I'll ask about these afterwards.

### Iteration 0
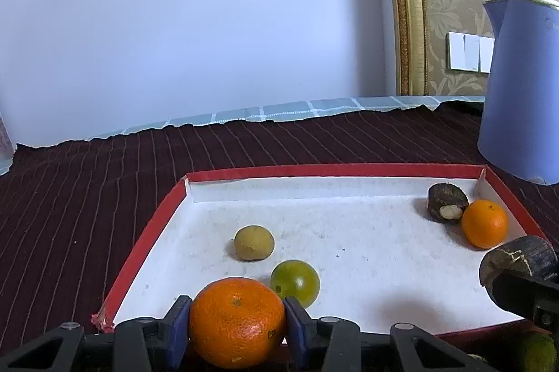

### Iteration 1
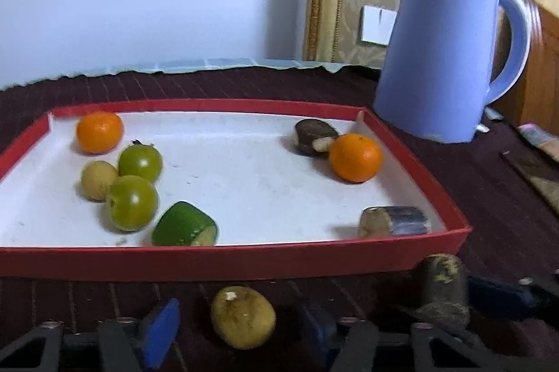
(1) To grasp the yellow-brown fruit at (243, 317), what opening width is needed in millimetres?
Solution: 29
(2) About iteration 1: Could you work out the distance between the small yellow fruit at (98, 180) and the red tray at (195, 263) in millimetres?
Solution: 107
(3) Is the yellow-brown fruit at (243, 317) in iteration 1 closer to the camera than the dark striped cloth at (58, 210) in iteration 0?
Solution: Yes
